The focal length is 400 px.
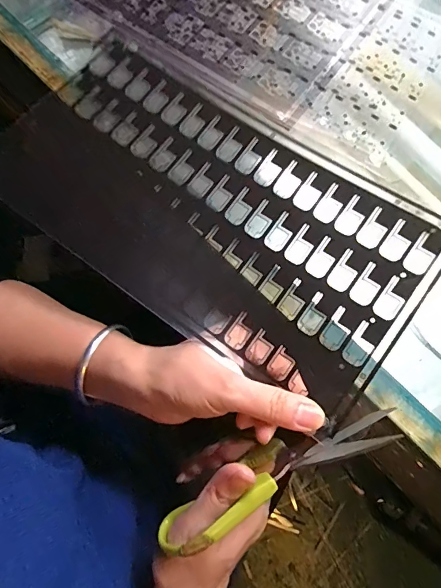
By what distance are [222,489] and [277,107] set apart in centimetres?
28.6

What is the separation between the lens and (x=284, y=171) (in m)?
0.284

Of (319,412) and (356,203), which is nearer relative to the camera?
(319,412)

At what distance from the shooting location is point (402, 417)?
271 mm

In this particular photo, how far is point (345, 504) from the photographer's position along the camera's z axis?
95.7 centimetres

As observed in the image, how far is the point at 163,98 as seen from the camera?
0.299 m

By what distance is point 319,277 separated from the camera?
0.865ft

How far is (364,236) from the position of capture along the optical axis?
26.3 cm

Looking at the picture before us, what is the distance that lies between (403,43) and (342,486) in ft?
3.055

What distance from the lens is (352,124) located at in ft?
1.068

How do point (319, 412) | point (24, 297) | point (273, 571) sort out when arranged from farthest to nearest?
point (273, 571)
point (24, 297)
point (319, 412)

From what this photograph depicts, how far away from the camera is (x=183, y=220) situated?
28.2cm

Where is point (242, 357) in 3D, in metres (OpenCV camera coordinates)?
(0.014, 0.041, 0.260)

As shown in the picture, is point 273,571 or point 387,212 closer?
point 387,212

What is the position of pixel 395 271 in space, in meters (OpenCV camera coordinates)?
(0.111, -0.014, 0.254)

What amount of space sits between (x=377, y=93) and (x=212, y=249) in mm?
202

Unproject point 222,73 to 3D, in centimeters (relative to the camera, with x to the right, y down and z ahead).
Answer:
(0.2, -18.5, 33.9)

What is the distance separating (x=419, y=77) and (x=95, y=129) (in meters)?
0.270

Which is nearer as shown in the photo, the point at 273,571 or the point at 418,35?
the point at 418,35

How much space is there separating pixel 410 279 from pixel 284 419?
0.385 feet

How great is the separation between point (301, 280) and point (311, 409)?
0.082m

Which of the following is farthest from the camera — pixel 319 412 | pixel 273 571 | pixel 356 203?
pixel 273 571

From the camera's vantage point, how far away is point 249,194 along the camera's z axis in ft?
0.925
